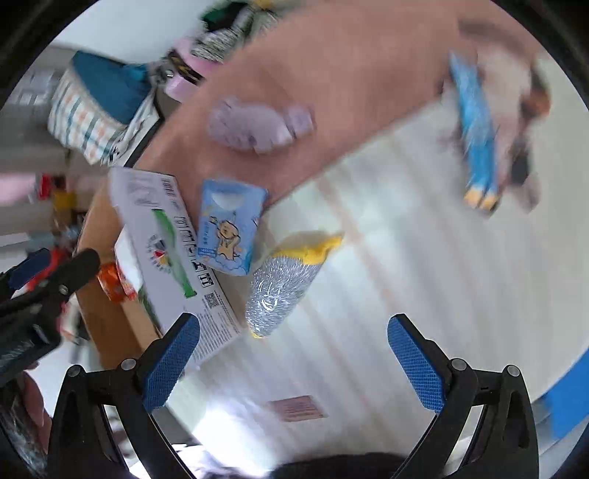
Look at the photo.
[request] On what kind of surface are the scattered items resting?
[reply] A pale, smooth surface with a brownish-pink area
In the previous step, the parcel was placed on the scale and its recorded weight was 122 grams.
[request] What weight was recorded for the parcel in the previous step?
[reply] 122 grams
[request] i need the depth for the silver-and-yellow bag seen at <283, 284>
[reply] roughly 217 millimeters
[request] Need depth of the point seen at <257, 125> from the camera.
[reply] roughly 206 millimeters
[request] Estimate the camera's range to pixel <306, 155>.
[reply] roughly 231 millimeters
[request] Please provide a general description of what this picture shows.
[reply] A two-fingered gripper is positioned above a pale surface on which several small items lie, with an open cardboard box and other household items at the left.
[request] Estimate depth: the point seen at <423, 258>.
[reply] roughly 203 millimeters
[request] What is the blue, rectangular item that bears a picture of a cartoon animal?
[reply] A small packet
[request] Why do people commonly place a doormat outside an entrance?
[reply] It allows people to wipe dirt and moisture from their shoes before going inside.
